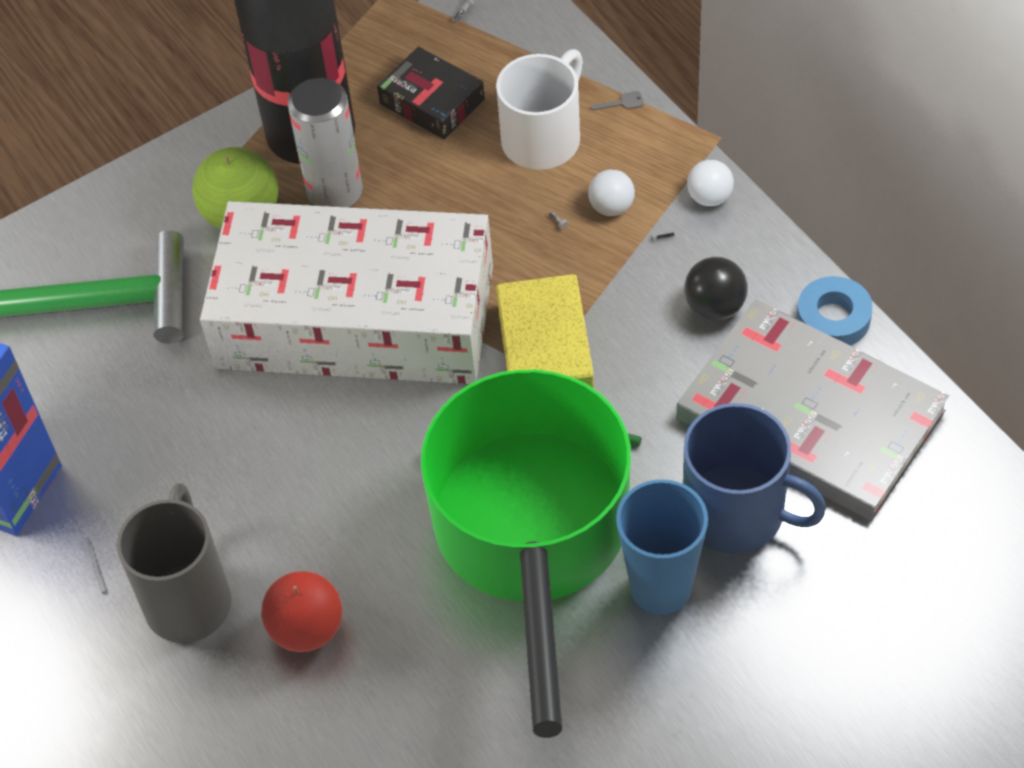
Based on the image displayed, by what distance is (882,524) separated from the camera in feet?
5.650

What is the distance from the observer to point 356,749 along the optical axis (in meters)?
1.633

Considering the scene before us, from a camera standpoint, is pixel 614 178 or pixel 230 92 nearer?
pixel 614 178

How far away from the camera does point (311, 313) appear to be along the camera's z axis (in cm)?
178.2

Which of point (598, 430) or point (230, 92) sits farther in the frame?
point (230, 92)

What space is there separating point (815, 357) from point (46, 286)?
69.6 cm

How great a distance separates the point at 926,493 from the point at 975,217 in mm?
487

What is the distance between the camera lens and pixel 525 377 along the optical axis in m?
1.718

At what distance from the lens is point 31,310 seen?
1878 mm

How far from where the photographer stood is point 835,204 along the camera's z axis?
2.374 meters

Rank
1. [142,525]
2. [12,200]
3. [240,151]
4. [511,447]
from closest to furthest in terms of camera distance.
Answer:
1. [142,525]
2. [511,447]
3. [240,151]
4. [12,200]

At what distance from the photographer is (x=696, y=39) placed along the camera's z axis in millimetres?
2902

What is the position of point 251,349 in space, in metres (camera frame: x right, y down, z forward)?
(-0.229, -0.030, 1.814)

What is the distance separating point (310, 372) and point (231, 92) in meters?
1.149

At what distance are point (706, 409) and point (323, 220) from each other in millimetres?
381

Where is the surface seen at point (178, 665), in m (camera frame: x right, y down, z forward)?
(-0.272, 0.229, 1.683)

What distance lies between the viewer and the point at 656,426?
1.789m

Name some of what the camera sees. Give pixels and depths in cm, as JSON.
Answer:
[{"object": "ball", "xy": [715, 288], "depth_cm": 180.5}]
